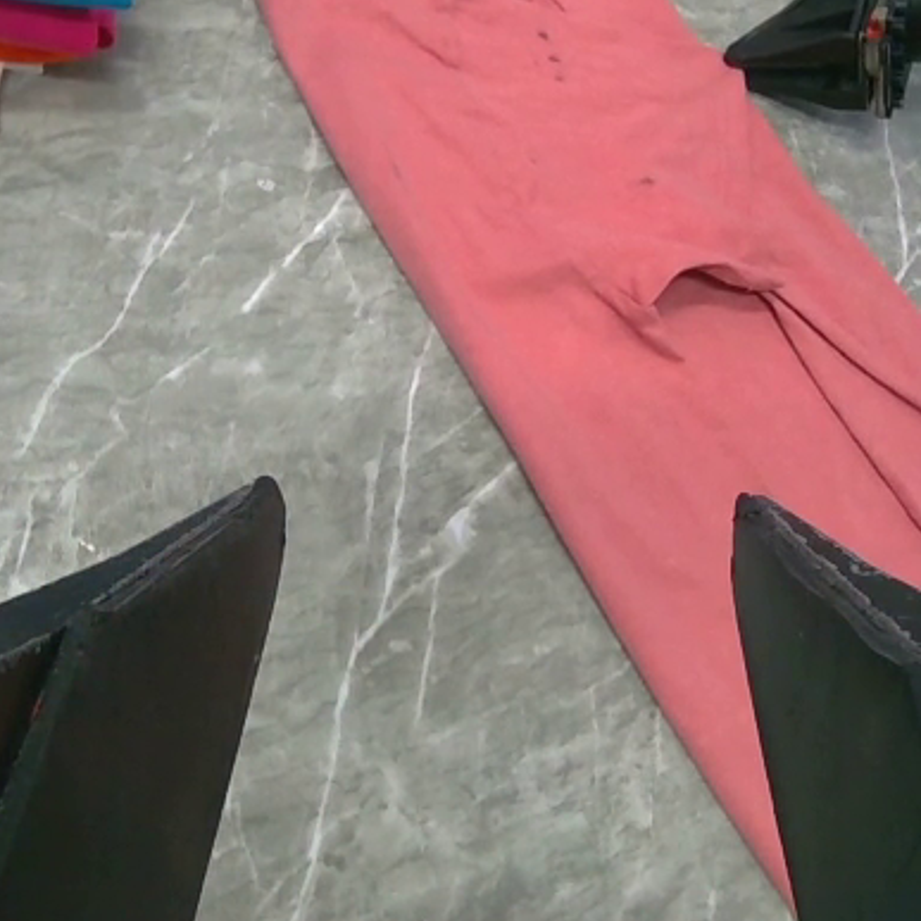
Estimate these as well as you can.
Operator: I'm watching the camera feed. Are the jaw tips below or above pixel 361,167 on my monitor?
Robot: Below.
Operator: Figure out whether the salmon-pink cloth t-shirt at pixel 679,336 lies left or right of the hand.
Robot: Right.
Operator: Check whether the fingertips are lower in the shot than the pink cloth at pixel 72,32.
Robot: Yes.
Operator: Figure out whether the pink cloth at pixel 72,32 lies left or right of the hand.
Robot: Left.
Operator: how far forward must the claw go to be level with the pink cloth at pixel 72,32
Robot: 26.7 cm.
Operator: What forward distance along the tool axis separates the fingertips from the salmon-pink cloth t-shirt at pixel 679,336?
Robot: 24.5 cm.
